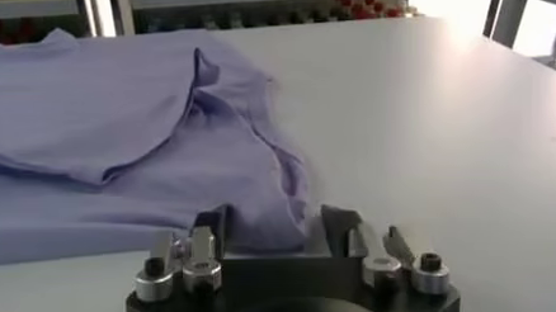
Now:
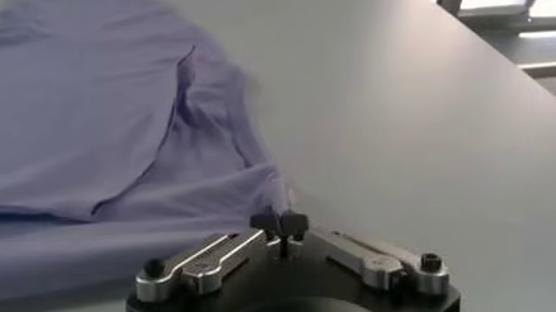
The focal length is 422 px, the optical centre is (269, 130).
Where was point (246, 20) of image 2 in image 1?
[306, 105]
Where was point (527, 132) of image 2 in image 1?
out of view
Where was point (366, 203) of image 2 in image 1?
out of view
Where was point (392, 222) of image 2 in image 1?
out of view
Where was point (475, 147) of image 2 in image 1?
out of view
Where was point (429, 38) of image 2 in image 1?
out of view
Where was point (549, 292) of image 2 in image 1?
out of view
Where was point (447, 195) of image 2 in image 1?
out of view
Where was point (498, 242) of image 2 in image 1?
out of view
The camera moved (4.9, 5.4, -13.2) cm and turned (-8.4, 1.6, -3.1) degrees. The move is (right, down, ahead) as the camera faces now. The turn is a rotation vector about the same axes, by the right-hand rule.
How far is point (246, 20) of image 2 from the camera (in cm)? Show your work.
Match in image 1: (306, 105)
Lens distortion: small
Without the rotation = (306, 105) rotated by (8.4, -1.6, 3.1) degrees = (298, 44)
Disparity in x = 298 − 246 = 52 px
Pixels from centre = 298 − 269 = 29 px
Depth = (focal length × move right − pixels from centre × move ahead) / disparity = (422 × 4.9 − 29 × (-13.2)) / 52 = (2067.8 − (-382.8)) / 52 = 2450.6 / 52 = 47.1 cm
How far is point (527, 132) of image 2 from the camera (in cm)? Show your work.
Match in image 1: out of view, so can't triangulate
Depth ≈ 34.9 cm
